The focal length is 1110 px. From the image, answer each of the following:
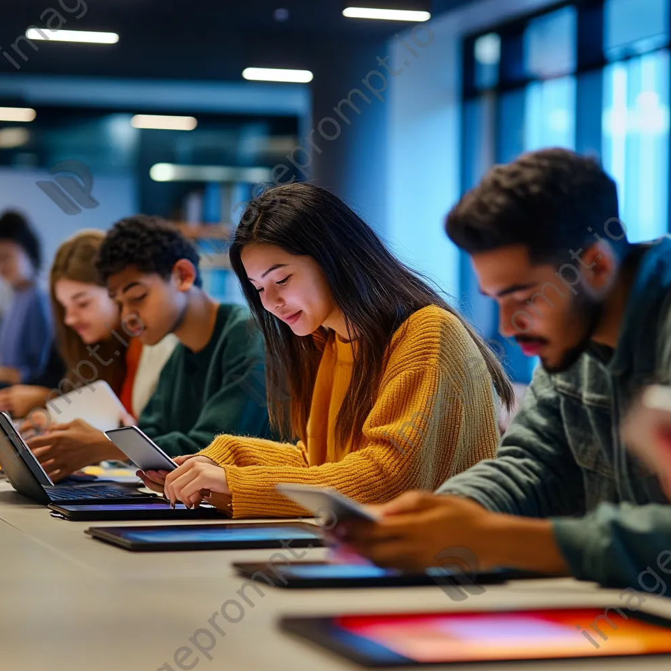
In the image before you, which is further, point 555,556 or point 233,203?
point 233,203

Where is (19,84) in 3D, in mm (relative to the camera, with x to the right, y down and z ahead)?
(-2616, -2079, 9203)

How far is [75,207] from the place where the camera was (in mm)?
9470

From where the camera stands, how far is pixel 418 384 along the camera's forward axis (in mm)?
2109

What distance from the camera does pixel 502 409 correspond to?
2.44 m

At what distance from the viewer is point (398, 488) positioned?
2049 millimetres

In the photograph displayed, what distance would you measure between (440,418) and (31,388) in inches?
99.5

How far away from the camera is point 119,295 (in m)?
3.09

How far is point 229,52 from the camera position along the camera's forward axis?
26.5 feet

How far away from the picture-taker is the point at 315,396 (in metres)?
2.46

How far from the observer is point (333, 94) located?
727 centimetres

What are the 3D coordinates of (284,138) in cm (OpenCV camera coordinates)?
(-46, -175, 991)

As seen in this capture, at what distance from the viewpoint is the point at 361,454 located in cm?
207

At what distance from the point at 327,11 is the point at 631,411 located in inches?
229

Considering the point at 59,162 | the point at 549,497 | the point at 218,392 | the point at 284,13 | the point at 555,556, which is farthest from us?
the point at 59,162

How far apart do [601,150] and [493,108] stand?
5.91ft

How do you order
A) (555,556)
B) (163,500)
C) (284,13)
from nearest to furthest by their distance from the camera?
(555,556) < (163,500) < (284,13)

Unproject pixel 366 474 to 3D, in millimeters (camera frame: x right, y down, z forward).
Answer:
(57, 254, 2036)

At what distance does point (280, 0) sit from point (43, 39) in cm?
177

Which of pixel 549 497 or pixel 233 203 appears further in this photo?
pixel 233 203

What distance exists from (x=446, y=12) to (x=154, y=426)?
169 inches

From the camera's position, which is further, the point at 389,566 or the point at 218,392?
the point at 218,392

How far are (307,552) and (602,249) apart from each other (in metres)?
0.66
